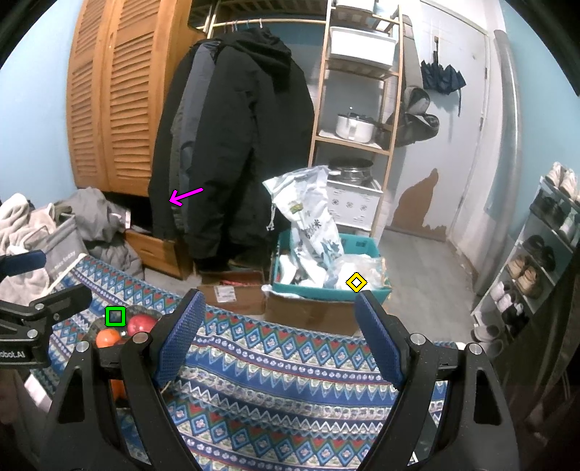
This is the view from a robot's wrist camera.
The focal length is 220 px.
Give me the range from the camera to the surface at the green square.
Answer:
About 369 mm from the camera.
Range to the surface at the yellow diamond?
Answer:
Maybe 620 mm.
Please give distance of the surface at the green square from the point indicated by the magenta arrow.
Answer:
Straight line: 414 mm.
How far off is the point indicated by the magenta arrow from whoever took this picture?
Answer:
Somewhere near 665 mm.
